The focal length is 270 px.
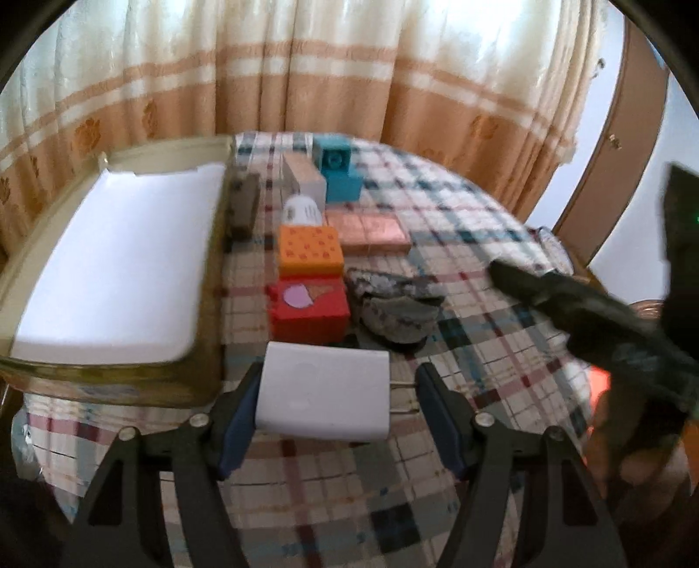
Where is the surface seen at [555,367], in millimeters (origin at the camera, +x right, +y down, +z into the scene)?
(178, 57, 164)

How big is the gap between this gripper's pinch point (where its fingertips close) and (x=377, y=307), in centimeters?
4.0

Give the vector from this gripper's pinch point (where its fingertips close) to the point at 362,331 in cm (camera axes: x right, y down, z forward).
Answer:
(1.4, -1.3, 4.3)

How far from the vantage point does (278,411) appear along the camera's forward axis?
92 mm

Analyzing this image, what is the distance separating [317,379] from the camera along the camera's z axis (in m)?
0.100

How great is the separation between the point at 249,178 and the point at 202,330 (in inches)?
7.86

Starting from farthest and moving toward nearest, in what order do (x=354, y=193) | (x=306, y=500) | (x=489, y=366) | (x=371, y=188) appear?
(x=371, y=188) → (x=354, y=193) → (x=489, y=366) → (x=306, y=500)

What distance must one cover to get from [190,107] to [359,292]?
50.4 centimetres

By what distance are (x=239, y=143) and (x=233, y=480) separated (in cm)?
42.0

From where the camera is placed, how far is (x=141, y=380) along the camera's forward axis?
0.087m

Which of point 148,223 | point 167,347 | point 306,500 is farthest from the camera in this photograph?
point 148,223

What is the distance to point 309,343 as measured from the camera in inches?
5.93

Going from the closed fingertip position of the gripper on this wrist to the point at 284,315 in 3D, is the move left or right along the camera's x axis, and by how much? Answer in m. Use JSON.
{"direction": "left", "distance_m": 0.030}

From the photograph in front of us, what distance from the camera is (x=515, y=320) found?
0.639 feet

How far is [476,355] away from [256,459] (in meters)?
0.155

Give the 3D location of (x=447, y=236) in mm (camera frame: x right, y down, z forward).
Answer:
(112, -66, 262)

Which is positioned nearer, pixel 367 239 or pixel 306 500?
pixel 306 500

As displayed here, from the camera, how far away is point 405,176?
339mm

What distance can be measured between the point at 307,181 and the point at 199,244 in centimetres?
10.6

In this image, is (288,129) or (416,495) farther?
(288,129)

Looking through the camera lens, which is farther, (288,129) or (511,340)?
(288,129)

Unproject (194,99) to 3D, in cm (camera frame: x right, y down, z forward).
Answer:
(-26.8, -36.4, 33.0)

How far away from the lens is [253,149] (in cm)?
33.5

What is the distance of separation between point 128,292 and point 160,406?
8.9 centimetres

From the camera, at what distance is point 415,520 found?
0.315ft

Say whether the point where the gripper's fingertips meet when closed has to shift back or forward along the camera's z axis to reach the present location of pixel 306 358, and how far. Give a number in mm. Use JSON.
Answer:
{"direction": "back", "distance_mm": 26}

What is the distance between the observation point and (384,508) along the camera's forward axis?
10.0cm
